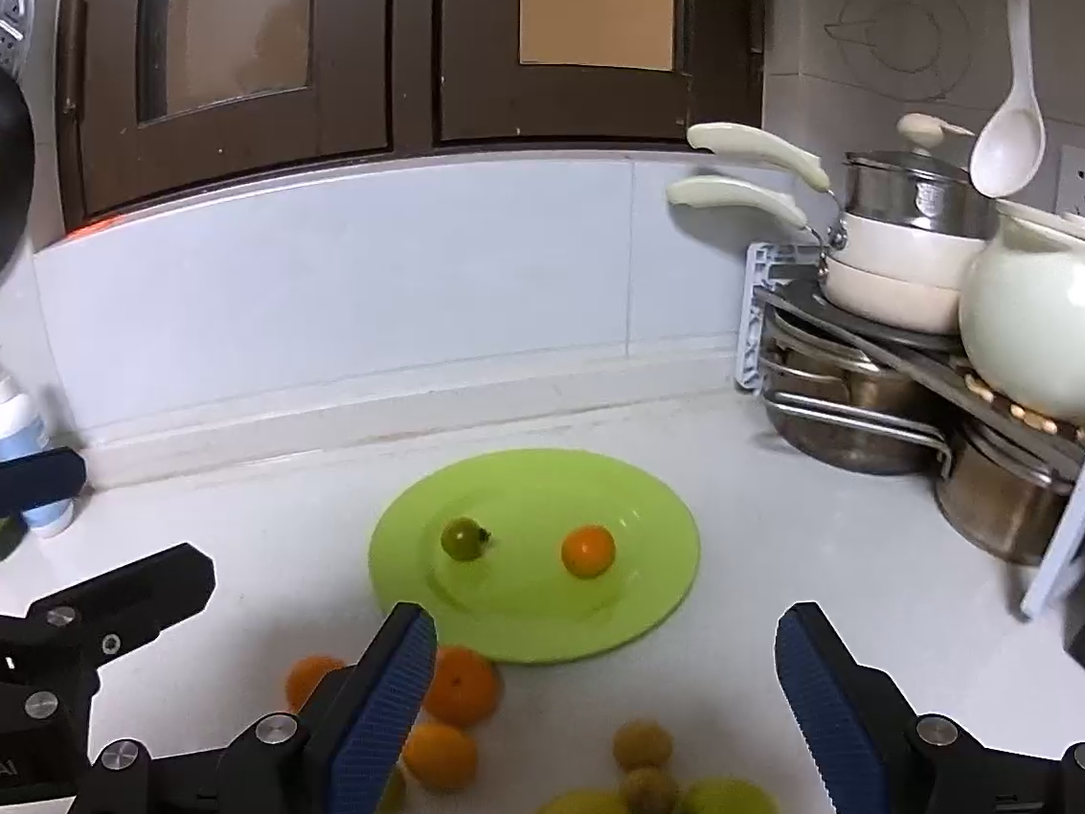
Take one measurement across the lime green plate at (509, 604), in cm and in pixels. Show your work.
Actual size ≈ 21.4 cm
Opposite edges: (369, 556), (698, 556)
Size in the image = 698 - 369 = 329 px
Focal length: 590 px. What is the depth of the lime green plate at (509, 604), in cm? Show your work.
Depth = focal length · actual size / size in the image = 590 · 21.4 / 329 = 38.4 cm
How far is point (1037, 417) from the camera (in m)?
0.311
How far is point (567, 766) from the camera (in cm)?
25.7
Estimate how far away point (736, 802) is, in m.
0.196
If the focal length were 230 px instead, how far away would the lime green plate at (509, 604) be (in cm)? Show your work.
Depth = focal length · actual size / size in the image = 230 · 21.4 / 329 = 15.0 cm
